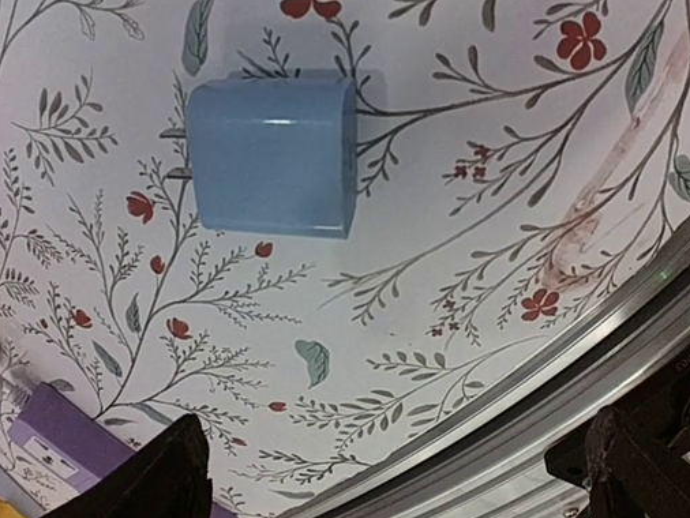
<question>Of the pale blue block @ (273, 141) and the purple socket block @ (52, 430), is the purple socket block @ (52, 430) the one that isn't nearer the camera?</question>
<answer>yes</answer>
<question>When the pale blue block @ (273, 141) is pulled away from the purple socket block @ (52, 430), which side of the pale blue block @ (273, 141) goes first, left or right?</question>
<answer>right</answer>
<question>Is the claim 'the purple socket block @ (52, 430) is nearer the camera than the pale blue block @ (273, 141)' false?</question>
<answer>yes</answer>
<question>Starting above the pale blue block @ (273, 141), does the gripper need to move left in the image to reach the purple socket block @ (52, 430)?</question>
<answer>yes</answer>
